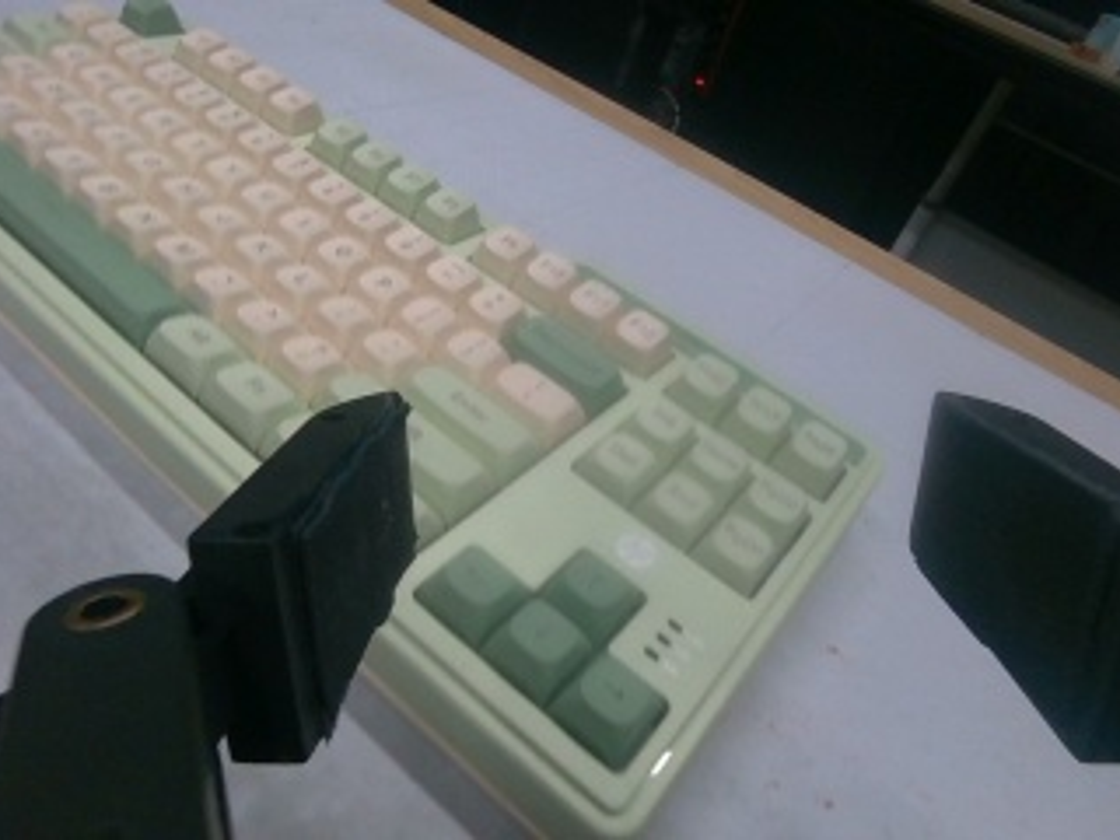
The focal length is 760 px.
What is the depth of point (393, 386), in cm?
20.7
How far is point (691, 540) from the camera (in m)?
0.20
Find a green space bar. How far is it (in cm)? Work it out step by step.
Position in the image: (92, 260)
Opposite edges: (25, 247), (67, 200)
Apparent size = sqrt((67 - 25)^2 + (247 - 200)^2) = 63 px
Physical size: about 1.8 cm
Distance = focal length * physical size / apparent size = 760 * 1.8 / 63 = 21.7 cm
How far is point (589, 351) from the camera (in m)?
0.23
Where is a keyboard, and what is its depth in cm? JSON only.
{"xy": [243, 271], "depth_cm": 22.6}
